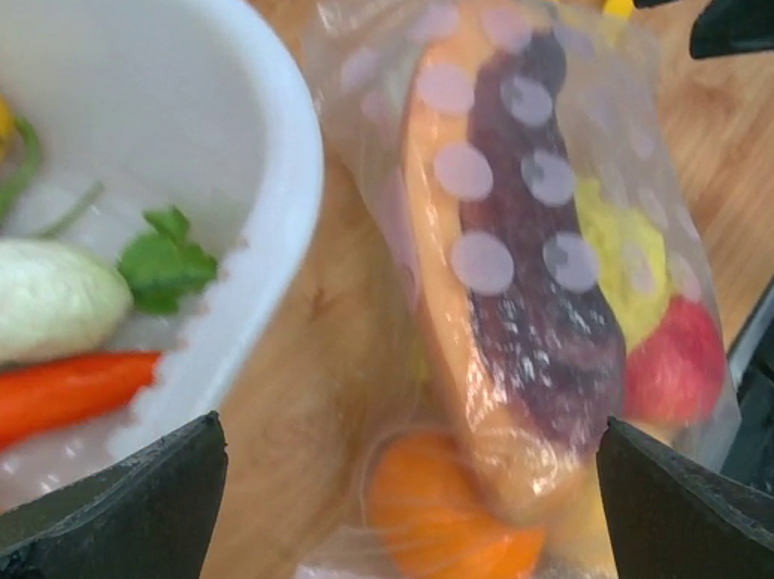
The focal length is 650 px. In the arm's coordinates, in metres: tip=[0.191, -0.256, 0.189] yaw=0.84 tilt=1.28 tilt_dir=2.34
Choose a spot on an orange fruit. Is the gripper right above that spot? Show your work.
Orange fruit: at (460, 552)
Spot straight below the gripper: (320, 525)
Gap right in the image ≈ 0.047 m
Gap up in the image ≈ -0.017 m
Image right, in the arm's axes = (cos(yaw), sin(yaw)) = (cos(0.84), sin(0.84)) = (0.667, 0.745)
Image up, in the arm's axes = (-sin(yaw), cos(yaw)) = (-0.745, 0.667)
Move = gap right × image right + gap up × image up = 0.047 × (0.667, 0.745) + (-0.017) × (-0.745, 0.667) = (0.044, 0.024) m
Target = tip + move = (0.191, -0.256) + (0.044, 0.024) = (0.235, -0.232) m
Length of the move = √(0.044² + 0.024²) = 0.050 m
Lined up (within 0.02 m)? 0.050 ≥ 0.02, so no
